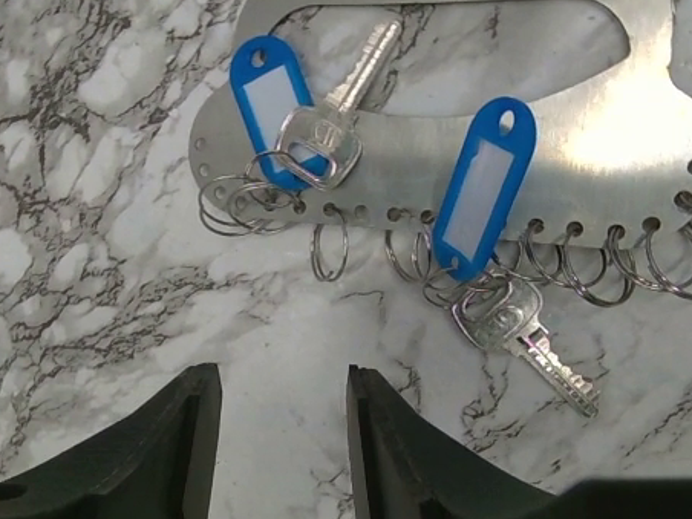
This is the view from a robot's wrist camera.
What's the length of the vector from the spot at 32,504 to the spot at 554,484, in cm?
16.3cm
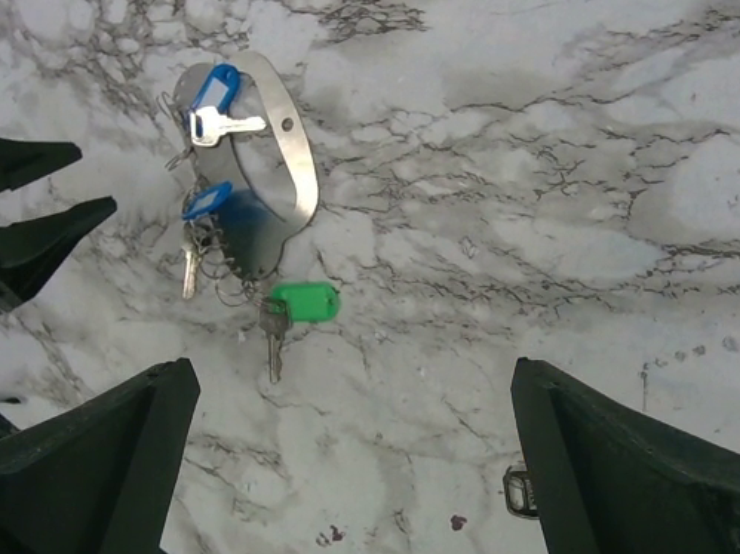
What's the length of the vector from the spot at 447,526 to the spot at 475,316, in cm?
11.2cm
